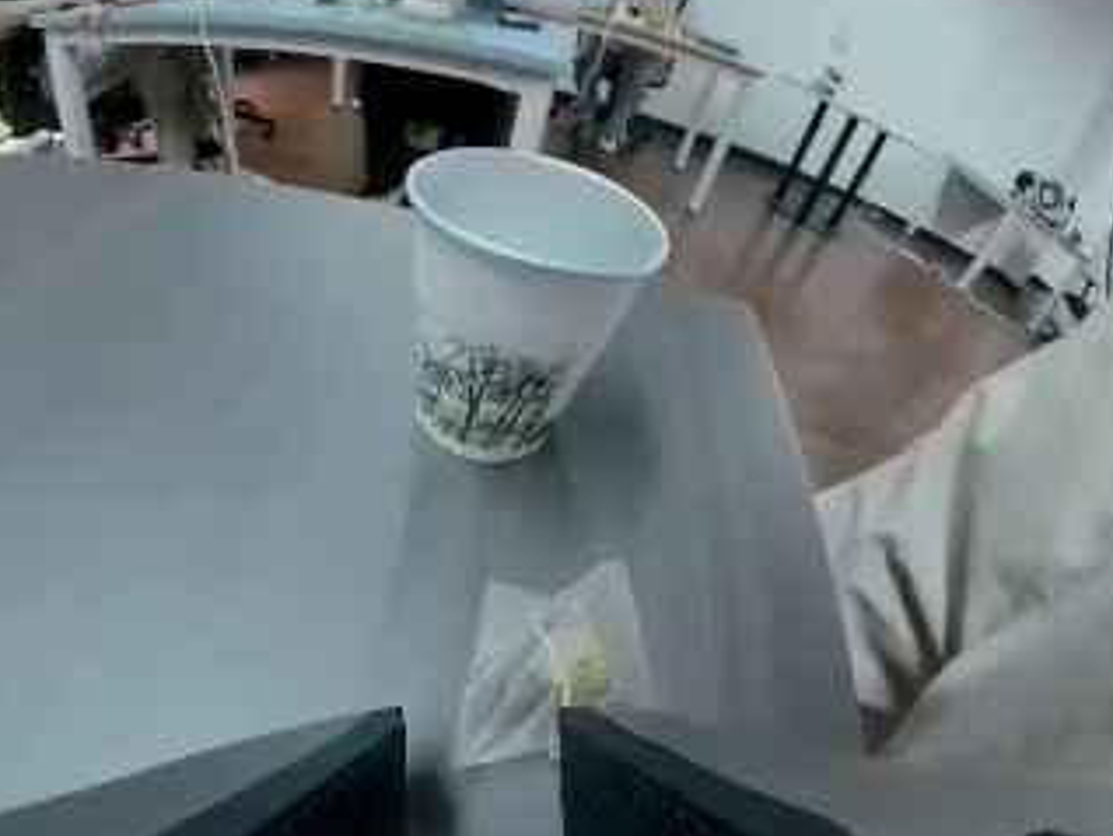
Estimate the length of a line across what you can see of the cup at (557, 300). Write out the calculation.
Real size ≈ 6.1 cm
Edge pixels: (415, 309), (638, 296)
Size in the image = √((638 − 415)² + (309 − 296)²) = 223 px
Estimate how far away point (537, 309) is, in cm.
13.0
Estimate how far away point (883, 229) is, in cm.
322.5
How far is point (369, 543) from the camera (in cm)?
14.9
